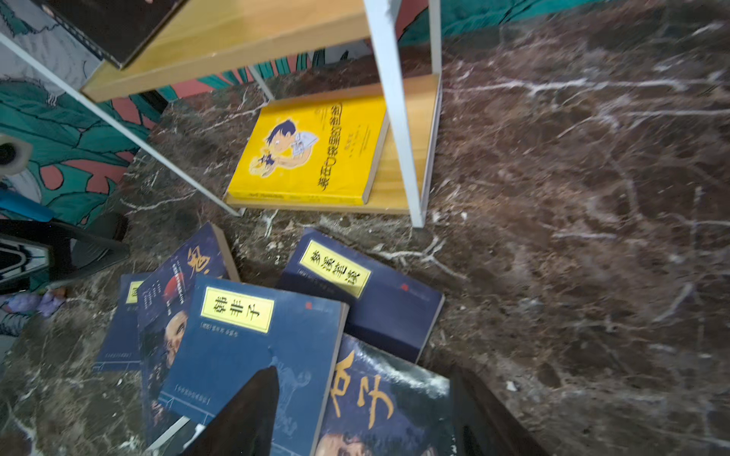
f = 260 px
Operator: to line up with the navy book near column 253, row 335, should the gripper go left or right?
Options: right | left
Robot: left
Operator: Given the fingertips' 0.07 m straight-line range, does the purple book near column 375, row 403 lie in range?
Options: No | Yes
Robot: No
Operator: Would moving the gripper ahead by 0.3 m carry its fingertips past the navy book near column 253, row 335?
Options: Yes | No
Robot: Yes
